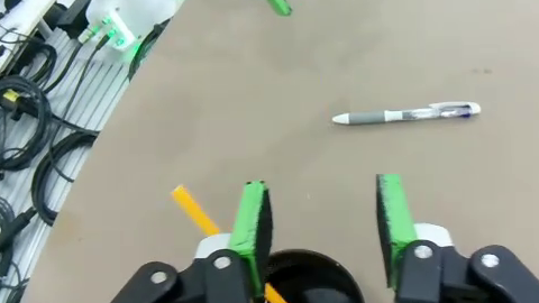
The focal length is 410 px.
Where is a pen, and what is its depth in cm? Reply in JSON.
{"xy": [444, 110], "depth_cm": 37.1}
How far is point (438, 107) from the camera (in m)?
0.373
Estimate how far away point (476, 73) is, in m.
0.395
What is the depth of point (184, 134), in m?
0.416
